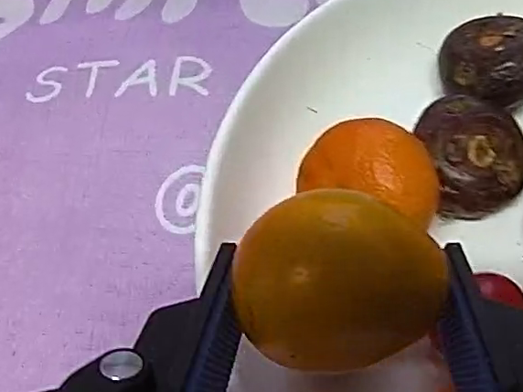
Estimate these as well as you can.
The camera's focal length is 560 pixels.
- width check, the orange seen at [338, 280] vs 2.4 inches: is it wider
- nope
